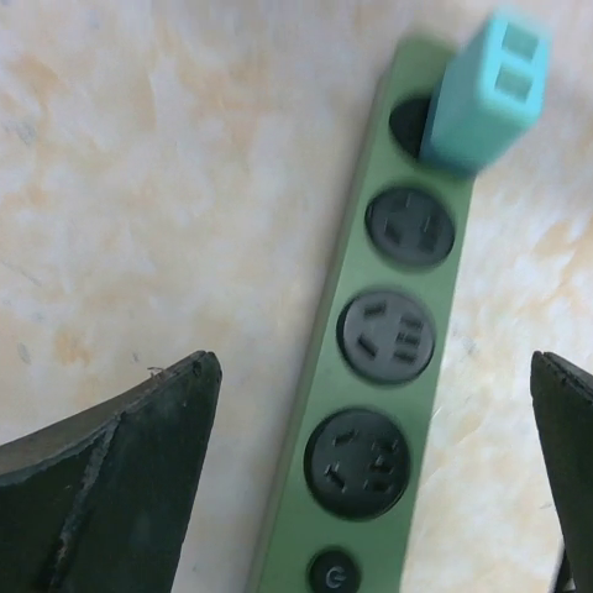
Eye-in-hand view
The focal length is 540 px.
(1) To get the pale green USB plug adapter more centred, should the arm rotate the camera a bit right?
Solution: yes
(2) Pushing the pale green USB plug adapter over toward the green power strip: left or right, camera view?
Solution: left
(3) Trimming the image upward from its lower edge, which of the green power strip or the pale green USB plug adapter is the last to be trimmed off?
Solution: the pale green USB plug adapter
